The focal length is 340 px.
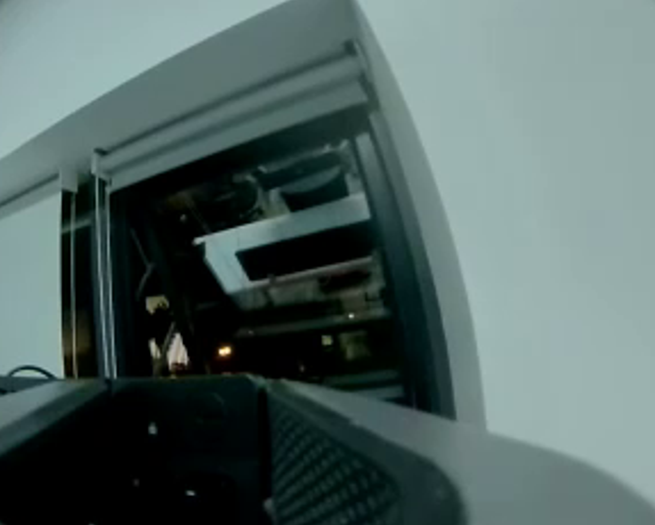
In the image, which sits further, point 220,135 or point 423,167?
point 220,135

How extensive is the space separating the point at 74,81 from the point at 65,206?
374 millimetres

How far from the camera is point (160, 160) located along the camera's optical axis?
2.539 ft

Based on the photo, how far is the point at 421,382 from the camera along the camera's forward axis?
27.87 inches

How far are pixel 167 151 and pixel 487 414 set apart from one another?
2.700 ft

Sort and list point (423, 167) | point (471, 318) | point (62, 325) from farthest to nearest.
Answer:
point (62, 325)
point (423, 167)
point (471, 318)

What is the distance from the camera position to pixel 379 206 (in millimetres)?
744

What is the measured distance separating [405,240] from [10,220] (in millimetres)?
1172

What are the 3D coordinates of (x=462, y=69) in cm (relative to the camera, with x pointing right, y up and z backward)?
(21.1, 26.4, -47.7)

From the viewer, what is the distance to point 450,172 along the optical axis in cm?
46.5

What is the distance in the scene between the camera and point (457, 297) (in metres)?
0.510

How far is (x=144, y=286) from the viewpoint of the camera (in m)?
0.924

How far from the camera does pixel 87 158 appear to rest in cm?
77.5

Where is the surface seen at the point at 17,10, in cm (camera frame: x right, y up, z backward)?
(-113.9, 101.2, -75.2)

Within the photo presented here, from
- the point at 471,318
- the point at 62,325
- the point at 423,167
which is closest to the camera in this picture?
the point at 471,318

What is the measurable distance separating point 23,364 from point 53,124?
2.296 feet

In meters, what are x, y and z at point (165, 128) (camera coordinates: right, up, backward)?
(-0.386, 0.334, -0.746)

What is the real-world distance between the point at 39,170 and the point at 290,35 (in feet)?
2.674

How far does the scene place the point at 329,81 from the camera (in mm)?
704

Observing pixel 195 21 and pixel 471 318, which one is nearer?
pixel 471 318

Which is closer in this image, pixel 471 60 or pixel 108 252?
pixel 471 60

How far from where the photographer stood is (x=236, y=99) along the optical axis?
2.369 ft

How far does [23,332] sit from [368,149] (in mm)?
1049
